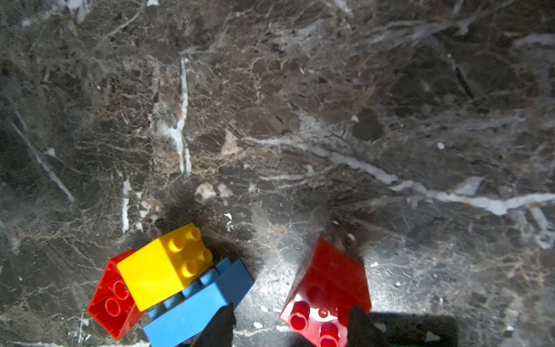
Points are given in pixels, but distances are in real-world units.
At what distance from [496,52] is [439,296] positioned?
0.399 ft

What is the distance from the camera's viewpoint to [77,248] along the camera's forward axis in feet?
0.652

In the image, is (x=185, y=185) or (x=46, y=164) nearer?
(x=185, y=185)

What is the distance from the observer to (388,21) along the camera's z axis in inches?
4.71

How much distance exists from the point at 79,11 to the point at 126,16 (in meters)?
0.041

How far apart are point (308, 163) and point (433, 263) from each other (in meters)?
0.088

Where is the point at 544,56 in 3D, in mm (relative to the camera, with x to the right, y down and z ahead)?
(125, -51, 102)

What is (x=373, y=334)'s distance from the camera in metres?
0.070

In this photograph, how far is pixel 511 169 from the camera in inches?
4.27

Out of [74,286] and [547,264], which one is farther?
[74,286]

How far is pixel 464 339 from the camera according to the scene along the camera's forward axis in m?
0.120

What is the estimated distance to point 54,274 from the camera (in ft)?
0.687

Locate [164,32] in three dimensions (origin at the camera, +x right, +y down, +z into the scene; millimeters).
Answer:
(-74, -86, 158)

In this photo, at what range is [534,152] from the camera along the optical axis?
10.5 centimetres

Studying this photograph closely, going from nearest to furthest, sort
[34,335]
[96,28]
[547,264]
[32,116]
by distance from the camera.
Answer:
[547,264] < [96,28] < [32,116] < [34,335]

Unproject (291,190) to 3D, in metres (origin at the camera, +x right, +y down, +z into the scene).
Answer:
(0.009, 0.010, 0.141)

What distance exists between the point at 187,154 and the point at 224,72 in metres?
0.057

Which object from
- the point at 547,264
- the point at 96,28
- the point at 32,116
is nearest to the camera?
the point at 547,264

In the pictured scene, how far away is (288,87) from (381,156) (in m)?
0.066

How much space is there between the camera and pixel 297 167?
0.457 feet

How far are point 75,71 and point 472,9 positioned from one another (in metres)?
0.258

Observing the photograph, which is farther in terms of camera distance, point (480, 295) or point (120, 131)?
point (120, 131)

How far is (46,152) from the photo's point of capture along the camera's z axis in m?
0.198
